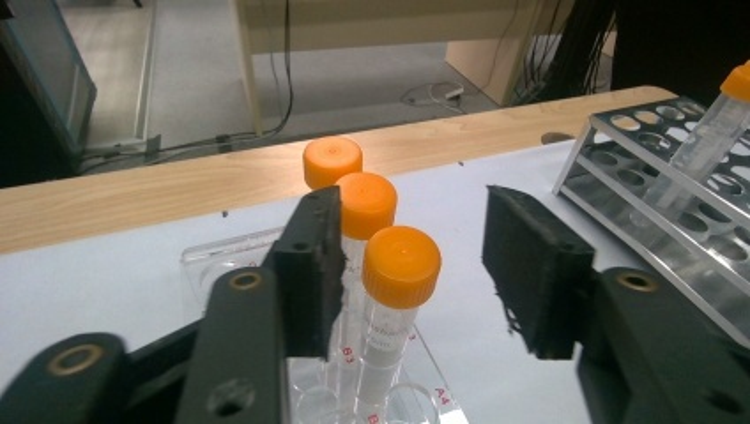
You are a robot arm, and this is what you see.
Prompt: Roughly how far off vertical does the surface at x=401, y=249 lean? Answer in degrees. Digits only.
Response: 88

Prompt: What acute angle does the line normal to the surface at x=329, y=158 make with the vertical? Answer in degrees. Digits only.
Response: 4

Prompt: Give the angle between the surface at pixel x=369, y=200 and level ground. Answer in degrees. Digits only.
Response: 3

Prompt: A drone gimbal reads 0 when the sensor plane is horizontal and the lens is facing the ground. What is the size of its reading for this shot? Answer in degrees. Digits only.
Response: 46

